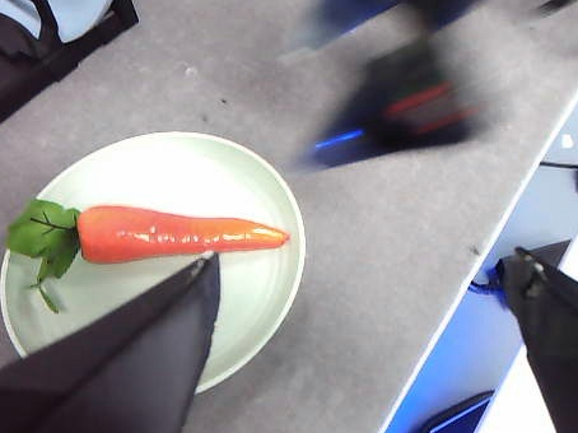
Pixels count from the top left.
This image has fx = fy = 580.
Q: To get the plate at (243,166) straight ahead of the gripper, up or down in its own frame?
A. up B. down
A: B
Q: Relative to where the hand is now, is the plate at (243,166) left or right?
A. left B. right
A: A
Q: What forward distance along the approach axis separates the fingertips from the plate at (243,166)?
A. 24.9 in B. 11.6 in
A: B
